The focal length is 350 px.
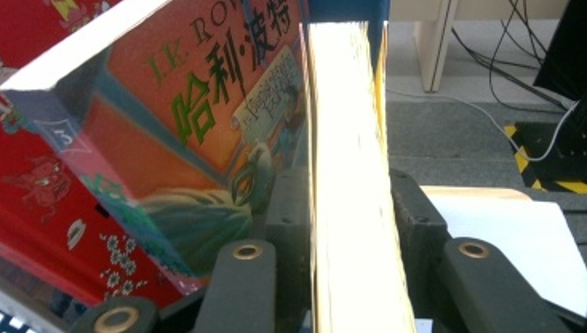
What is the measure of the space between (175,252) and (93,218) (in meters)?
0.063

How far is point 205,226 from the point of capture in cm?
14.3

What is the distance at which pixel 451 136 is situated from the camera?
135.0cm

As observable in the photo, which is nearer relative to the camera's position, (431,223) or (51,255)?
(431,223)

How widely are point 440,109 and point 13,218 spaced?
5.092 ft

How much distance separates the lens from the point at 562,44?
3.547 feet

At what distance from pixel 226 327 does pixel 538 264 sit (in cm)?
33.0

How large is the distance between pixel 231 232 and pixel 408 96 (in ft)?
5.028

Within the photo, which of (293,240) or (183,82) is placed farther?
(183,82)

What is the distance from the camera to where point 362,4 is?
0.227m

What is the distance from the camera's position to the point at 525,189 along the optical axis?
3.745 feet

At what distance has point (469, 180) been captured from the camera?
1.198 meters

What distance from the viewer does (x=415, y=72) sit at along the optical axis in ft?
5.503

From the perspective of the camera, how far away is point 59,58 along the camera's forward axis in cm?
9.0

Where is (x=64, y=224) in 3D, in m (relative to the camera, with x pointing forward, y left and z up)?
(0.151, 0.097, -0.025)

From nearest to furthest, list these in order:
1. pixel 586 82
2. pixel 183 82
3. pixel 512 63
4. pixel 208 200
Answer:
pixel 183 82 < pixel 208 200 < pixel 586 82 < pixel 512 63

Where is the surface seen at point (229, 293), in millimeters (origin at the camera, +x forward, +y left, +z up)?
(57, 10, -21)

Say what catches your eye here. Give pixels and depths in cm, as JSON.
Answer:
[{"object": "orange-covered book", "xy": [203, 116], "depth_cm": 13.5}]
